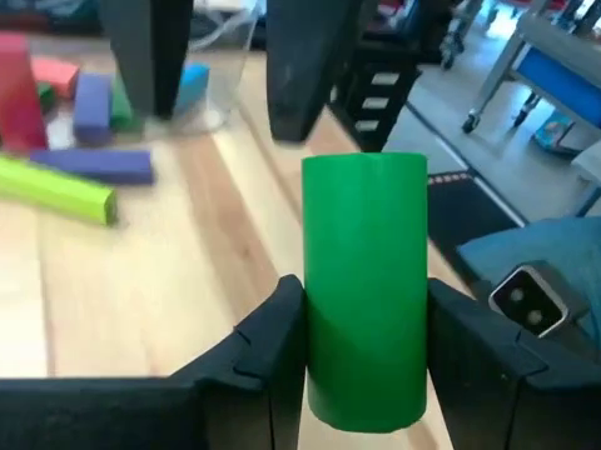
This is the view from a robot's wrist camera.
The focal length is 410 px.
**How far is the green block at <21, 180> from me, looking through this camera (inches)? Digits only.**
9.6

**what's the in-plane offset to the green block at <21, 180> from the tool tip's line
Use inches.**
left by 7.6, up by 0.0

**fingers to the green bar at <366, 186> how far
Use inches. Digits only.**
1.5

